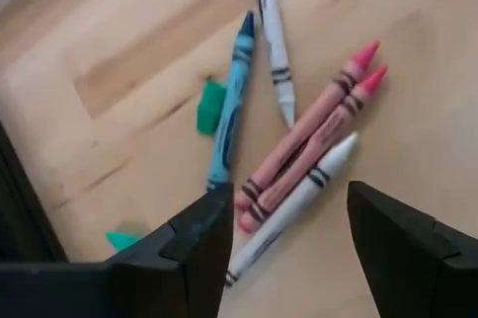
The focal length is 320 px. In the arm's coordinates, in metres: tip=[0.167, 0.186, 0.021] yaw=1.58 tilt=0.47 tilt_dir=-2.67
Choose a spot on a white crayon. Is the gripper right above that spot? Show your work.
White crayon: pixel (323, 171)
Spot straight below the gripper: (303, 191)
Error right in the image ~ 0.009 m
Error up in the image ~ 0.008 m
Image right, in the arm's axes = (cos(yaw), sin(yaw)) = (cos(1.58), sin(1.58)) = (-0.009, 1.000)
Image up, in the arm's axes = (-sin(yaw), cos(yaw)) = (-1.000, -0.009)
Move = error right * image right + error up * image up = 0.009 * (-0.009, 1.000) + 0.008 * (-1.000, -0.009) = (-0.008, 0.009) m
Target = tip + move = (0.167, 0.186) + (-0.008, 0.009) = (0.159, 0.195) m
Length of the move = sqrt((-0.008)**2 + 0.009**2) = 0.012 m
Lined up (within 0.02 m)? 0.012 < 0.02, so yes
